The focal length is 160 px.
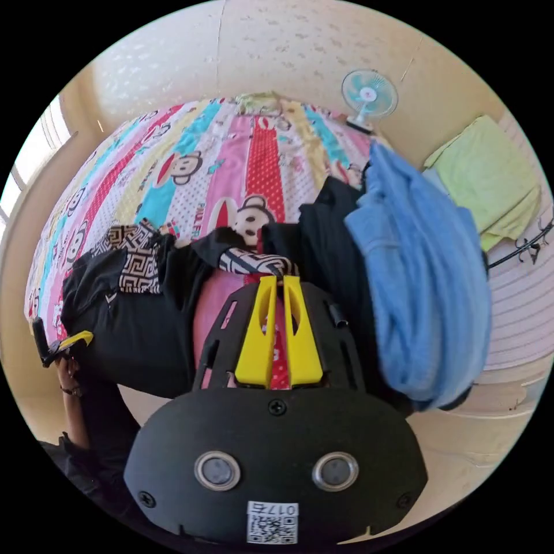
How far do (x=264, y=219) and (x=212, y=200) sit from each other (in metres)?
0.148

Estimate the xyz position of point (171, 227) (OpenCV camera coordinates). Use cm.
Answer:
(-25.6, -13.8, 33.0)

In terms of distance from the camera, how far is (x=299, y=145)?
18.31 inches

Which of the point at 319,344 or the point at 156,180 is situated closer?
the point at 319,344

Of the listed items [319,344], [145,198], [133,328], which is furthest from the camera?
[145,198]

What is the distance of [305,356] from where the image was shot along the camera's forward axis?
6.7 centimetres

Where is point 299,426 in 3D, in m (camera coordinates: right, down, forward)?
(0.007, 0.044, 0.039)

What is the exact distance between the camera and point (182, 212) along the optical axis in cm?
34.4

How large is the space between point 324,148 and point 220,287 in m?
0.634

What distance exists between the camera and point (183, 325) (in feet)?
0.854

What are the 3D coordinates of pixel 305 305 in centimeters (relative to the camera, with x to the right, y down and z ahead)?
(1.6, 1.2, 9.2)

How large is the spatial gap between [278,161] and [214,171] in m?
0.190

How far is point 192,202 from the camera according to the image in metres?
0.353

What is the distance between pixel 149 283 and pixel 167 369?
0.564ft

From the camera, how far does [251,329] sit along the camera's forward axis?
78mm

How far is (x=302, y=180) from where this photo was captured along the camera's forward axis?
0.400m

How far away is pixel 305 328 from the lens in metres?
0.079

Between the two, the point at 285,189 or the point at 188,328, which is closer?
the point at 188,328

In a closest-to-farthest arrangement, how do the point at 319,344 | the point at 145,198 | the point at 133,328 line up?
1. the point at 319,344
2. the point at 133,328
3. the point at 145,198

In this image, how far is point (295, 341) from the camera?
0.073 meters

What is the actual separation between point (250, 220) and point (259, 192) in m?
0.092

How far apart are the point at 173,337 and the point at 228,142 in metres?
0.622

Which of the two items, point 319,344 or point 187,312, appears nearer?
point 319,344
